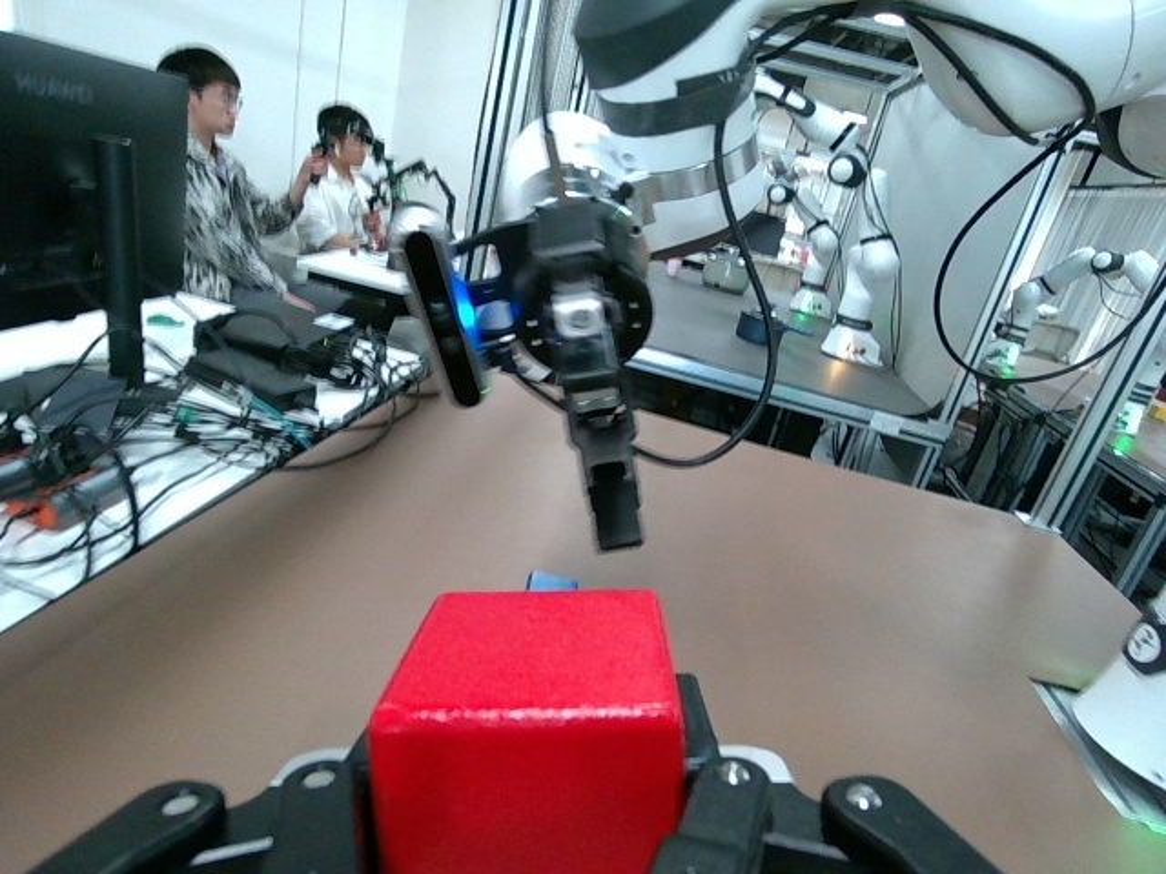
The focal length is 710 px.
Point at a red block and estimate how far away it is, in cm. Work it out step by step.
Position in the image: (529, 723)
Edge pixels: (368, 732), (682, 732)
Size in the image = 682 − 368 = 314 px
Real size ≈ 4.8 cm
Distance = focal length × real size ÷ size in the image = 710 × 4.8 ÷ 314 = 10.9 cm
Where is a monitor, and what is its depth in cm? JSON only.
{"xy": [95, 126], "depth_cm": 86.0}
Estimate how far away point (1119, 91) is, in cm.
48.8
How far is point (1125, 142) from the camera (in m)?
0.55
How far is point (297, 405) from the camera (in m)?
1.05
